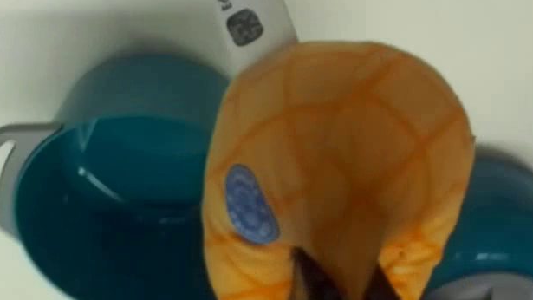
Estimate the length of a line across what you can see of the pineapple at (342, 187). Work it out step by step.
True size ≈ 6.7 cm
Opposite edges: (206, 173), (462, 201)
Size in pixels = √((462 - 206)² + (201 - 173)²) = 258 px
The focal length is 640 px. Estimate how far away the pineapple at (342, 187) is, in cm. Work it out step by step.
Depth = focal length × true size / size in pixels = 640 × 6.7 / 258 = 16.6 cm
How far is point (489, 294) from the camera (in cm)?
29.5
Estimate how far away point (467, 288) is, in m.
0.297
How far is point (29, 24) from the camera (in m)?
0.305
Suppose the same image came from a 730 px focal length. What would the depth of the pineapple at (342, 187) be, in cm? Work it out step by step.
Depth = focal length × true size / size in pixels = 730 × 6.7 / 258 = 19.0 cm
